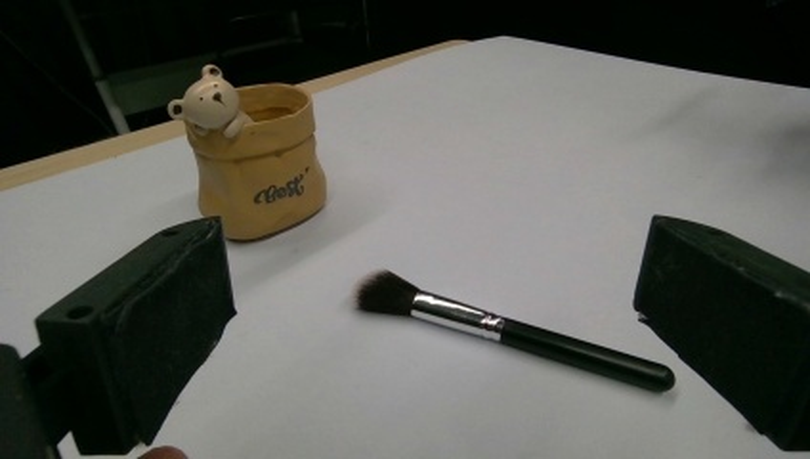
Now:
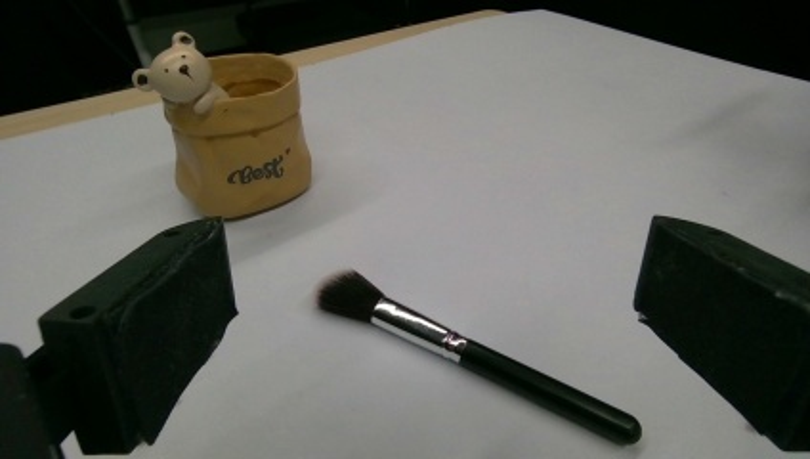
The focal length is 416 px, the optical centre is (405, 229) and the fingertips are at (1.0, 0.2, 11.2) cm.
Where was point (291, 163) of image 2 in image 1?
[310, 181]
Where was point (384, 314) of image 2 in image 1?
[424, 305]
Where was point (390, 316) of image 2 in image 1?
[429, 306]
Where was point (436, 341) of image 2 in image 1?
[475, 323]
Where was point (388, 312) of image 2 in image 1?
[427, 302]
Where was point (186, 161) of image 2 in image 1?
[212, 186]
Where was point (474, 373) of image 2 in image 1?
[515, 348]
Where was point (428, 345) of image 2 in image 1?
[469, 328]
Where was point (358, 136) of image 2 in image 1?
[361, 157]
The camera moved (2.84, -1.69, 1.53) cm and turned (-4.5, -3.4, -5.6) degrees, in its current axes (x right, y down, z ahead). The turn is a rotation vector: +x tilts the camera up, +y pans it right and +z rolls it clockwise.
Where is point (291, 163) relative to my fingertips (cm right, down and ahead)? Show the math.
Match in image 1: (310, 181)
Lens distortion: small
With the camera's turn undone = (310, 181) rotated by (4.5, 3.4, 5.6) degrees = (341, 140)
Parallax in x = 341 - 291 = 50 px
Pixels from centre = 341 - 405 = -64 px
Depth = (focal length * move right - pixels from centre * move ahead) / parallax = (416 * 2.84 - (-64) * 1.53) / 50 = (1181.44 - (-97.92)) / 50 = 1279.36 / 50 = 25.6 cm
Right of the camera = (x - centre x) * depth / focal length = (291 - 405) * 25.6 / 416 = -7.0 cm
Down from the camera = (y - centre y) * depth / focal length = (163 - 229) * 25.6 / 416 = -4.1 cm
From the fingertips = (right, down, depth) - fingertips = (-7.0, -4.1, 25.6) - (1.0, 0.2, 11.2) = (-8.0, -4.3, 14.4) cm
Would closing now pinch that exact spot? no
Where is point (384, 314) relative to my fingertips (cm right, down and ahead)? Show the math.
Match in image 1: (424, 305)
Lens distortion: small
With the camera's turn undone = (424, 305) rotated by (4.5, 3.4, 5.6) degrees = (443, 275)
Parallax in x = 443 - 384 = 59 px
Pixels from centre = 443 - 405 = 38 px
Depth = (focal length * move right - pixels from centre * move ahead) / parallax = (416 * 2.84 - 38 * 1.53) / 59 = (1181.44 - 58.14) / 59 = 1123.3 / 59 = 19.0 cm
Right of the camera = (x - centre x) * depth / focal length = (384 - 405) * 19.0 / 416 = -1.0 cm
Down from the camera = (y - centre y) * depth / focal length = (314 - 229) * 19.0 / 416 = 3.9 cm
From the fingertips = (right, down, depth) - fingertips = (-1.0, 3.9, 19.0) - (1.0, 0.2, 11.2) = (-2.0, 3.7, 7.8) cm
Would closing now pinch that exact spot? no
